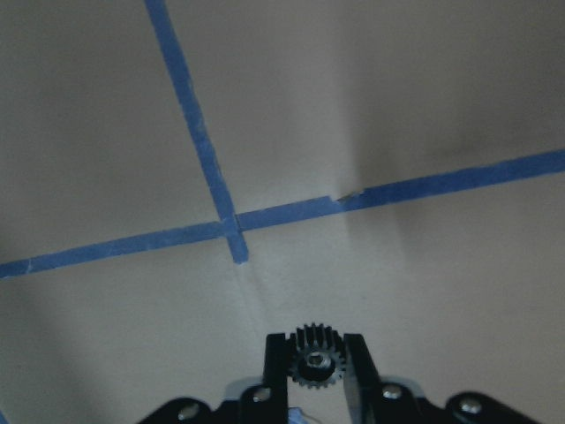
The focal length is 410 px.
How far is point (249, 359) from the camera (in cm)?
23.2
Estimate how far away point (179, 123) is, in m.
0.192
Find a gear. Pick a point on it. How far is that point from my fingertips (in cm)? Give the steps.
Where the fingertips would meet: at (314, 359), depth ≈ 16.0 cm
Gear: at (316, 346), depth ≈ 14.3 cm
Ahead = object depth - fingertip depth = 14.3 - 16.0 = -1.7 cm
Right of the fingertips ≈ -0.1 cm
Down from the fingertips ≈ -1.1 cm
Straight-line distance = sqrt(ahead^2 + right^2 + down^2) = sqrt((-1.7)^2 + (-0.1)^2 + (-1.1)^2) = 2.0 cm
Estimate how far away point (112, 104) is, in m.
0.196
